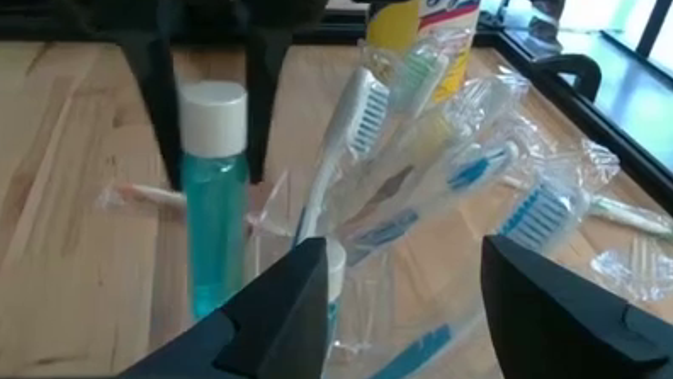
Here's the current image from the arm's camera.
Looking at the image, how far left or right of the fingertips is the white cap near (211, 99) (centimetres)?
6.0 cm to the left
Along the approach direction, how far must the gripper still advance to reach the white cap near (211, 99) (centimetres)?
8.1 cm
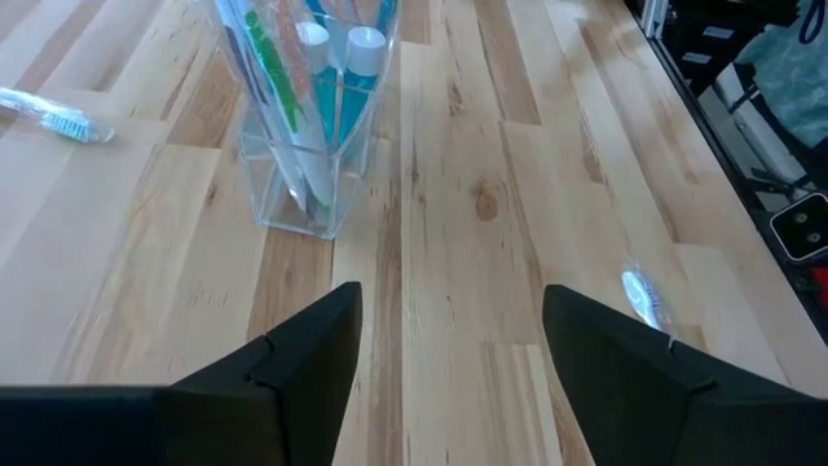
Looking at the image, how far left or right of the fingertips is the plastic-wrapped toothbrush near (58, 118) (centimetres)?
24.9 cm to the left
Along the approach direction, how far must the gripper still advance to reach the plastic-wrapped toothbrush near (58, 118) (centimetres)?
18.8 cm
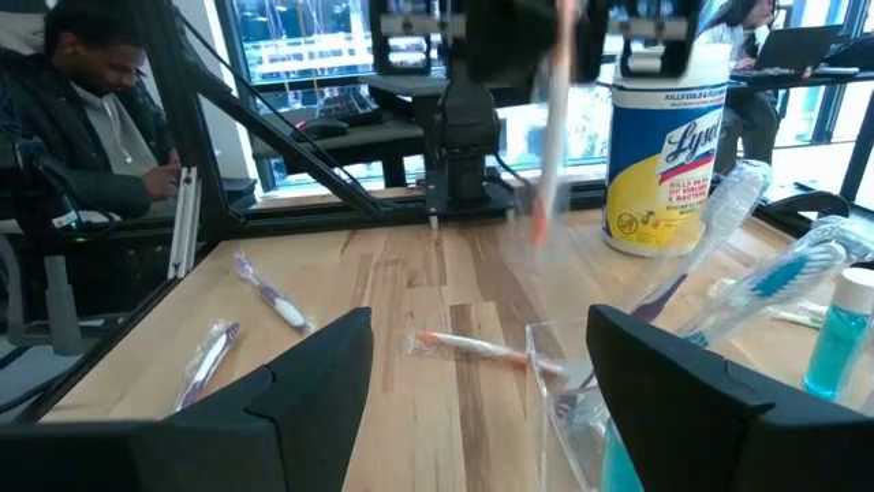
Looking at the image, how far left or right of the fingertips is the toothbrush near (784, 280) (centimetres)?
11.6 cm to the right
Along the approach direction, how far must the gripper still advance to reach the white cap near (848, 286) (centimetres)?
14.4 cm
